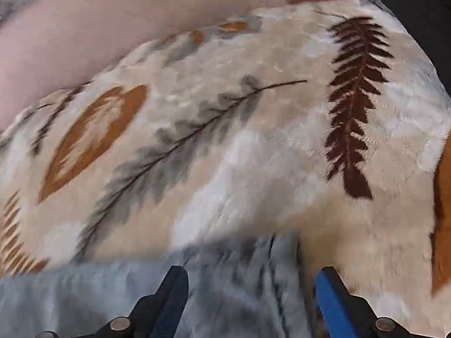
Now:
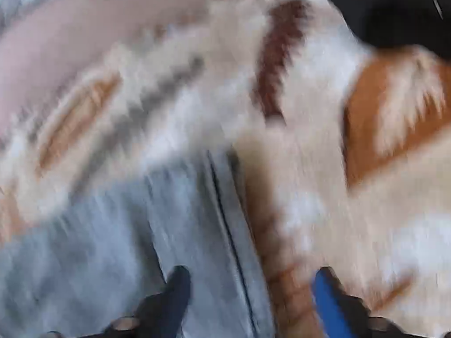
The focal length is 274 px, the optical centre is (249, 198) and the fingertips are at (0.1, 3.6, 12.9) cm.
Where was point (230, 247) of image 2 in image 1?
out of view
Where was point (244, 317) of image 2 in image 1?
out of view
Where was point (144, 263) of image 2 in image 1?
out of view
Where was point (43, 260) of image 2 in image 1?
[51, 314]
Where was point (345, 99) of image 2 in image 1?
[436, 170]
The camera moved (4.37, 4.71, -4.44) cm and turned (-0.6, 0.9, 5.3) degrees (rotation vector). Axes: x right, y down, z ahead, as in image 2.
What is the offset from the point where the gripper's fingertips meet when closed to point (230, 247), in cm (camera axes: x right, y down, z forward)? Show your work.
In image 1: out of view, so can't triangulate
Estimated depth ~ 16.9 cm
Right of the camera = (x - centre x) * depth / focal length = (230 - 249) * 16.9 / 274 = -1.2 cm
Down from the camera = (y - centre y) * depth / focal length = (247 - 198) * 16.9 / 274 = 3.0 cm
Offset = (right, down, depth) - fingertips = (-1.2, 3.0, 16.9) - (0.1, 3.6, 12.9) = (-1.3, -0.6, 4.0) cm
Would the fingertips close on that exact spot? no
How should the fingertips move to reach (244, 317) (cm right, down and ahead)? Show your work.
In image 1: out of view, so can't triangulate
Estimated depth ~ 15.4 cm
Right of the camera ~ -0.3 cm
Down from the camera ~ 7.2 cm
Offset = (right, down, depth) - fingertips = (-0.3, 7.2, 15.4) - (0.1, 3.6, 12.9) = (-0.4, 3.6, 2.5) cm
Would the fingertips close on that exact spot? no
